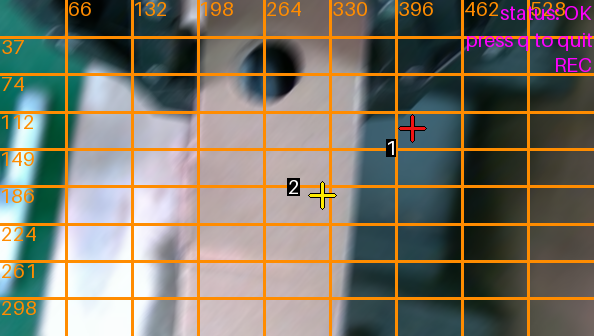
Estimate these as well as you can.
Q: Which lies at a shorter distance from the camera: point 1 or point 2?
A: Point 2
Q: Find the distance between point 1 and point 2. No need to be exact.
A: ~38 centimeters
